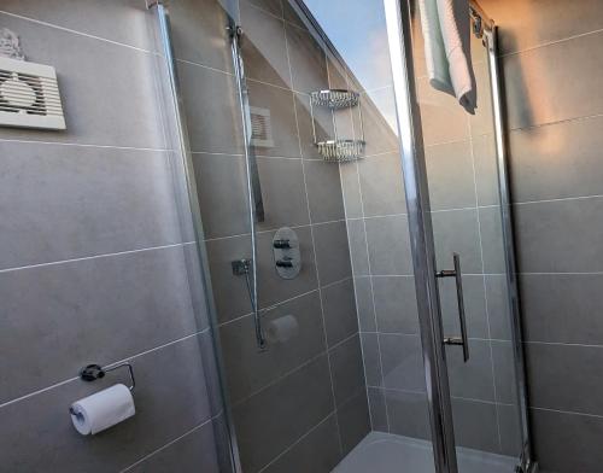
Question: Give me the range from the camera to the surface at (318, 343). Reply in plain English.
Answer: Seen from the camera, the surface at (318, 343) lies at a depth of 133.0 cm.

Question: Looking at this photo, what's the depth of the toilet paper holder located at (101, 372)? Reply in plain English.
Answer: The camera is separated from the toilet paper holder located at (101, 372) by 107.8 cm.

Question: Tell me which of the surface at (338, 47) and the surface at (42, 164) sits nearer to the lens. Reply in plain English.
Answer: Looking at the surface at (338, 47) and the surface at (42, 164), the camera sits closer to the surface at (42, 164).

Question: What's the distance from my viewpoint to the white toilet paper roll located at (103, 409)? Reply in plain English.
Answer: The camera is separated from the white toilet paper roll located at (103, 409) by 102.9 cm.

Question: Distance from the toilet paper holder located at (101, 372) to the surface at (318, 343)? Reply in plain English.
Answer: Between the surface at (318, 343) and the toilet paper holder located at (101, 372), the distance is 48.4 cm.

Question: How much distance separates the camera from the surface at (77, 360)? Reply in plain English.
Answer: The camera depth at the surface at (77, 360) is 105.7 cm.

